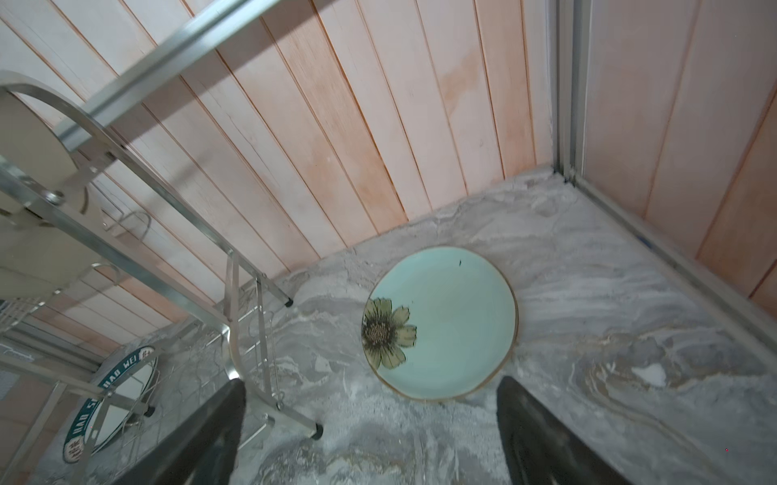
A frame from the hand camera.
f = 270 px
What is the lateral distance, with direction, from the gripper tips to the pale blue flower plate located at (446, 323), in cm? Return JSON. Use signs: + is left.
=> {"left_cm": -9.4}
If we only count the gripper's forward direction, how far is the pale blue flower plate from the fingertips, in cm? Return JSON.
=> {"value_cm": 21.0}
